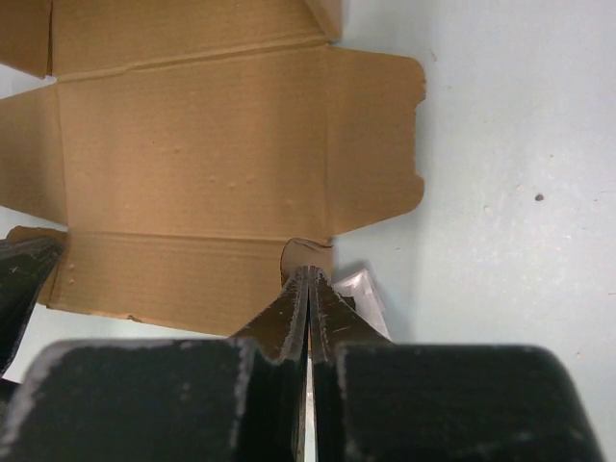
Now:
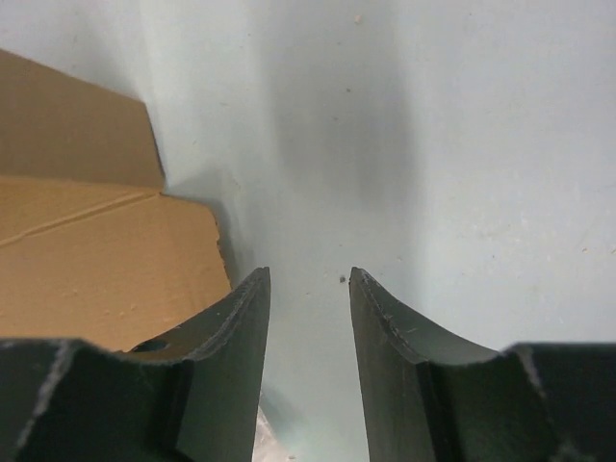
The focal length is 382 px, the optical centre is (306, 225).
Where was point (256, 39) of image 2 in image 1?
out of view
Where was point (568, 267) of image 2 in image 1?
out of view
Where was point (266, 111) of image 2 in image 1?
out of view
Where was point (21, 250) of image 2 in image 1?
[123, 88]
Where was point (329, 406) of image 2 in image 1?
hidden
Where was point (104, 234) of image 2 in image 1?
[238, 83]
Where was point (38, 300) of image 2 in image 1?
[129, 151]
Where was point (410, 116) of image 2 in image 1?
out of view
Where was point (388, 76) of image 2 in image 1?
out of view
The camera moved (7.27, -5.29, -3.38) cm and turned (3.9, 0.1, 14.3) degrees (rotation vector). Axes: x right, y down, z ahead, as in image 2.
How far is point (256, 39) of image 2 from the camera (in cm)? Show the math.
Same point in image 1: out of view, so can't triangulate
Depth by eye ≈ 19.2 cm
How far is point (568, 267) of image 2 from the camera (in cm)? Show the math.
Same point in image 1: out of view, so can't triangulate
Depth by eye ≈ 15.7 cm
